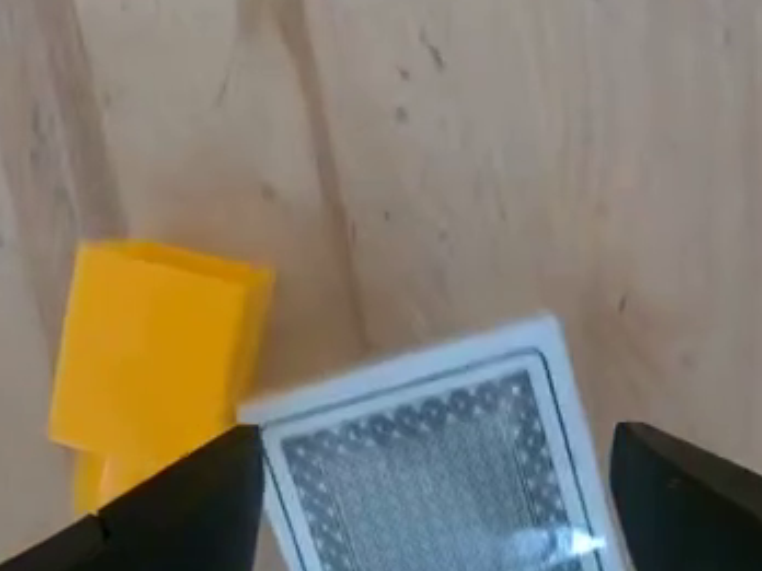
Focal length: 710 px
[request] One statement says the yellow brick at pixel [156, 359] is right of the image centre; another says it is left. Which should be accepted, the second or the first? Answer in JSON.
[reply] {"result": "the second"}
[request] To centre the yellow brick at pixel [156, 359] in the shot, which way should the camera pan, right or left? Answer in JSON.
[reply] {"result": "left"}
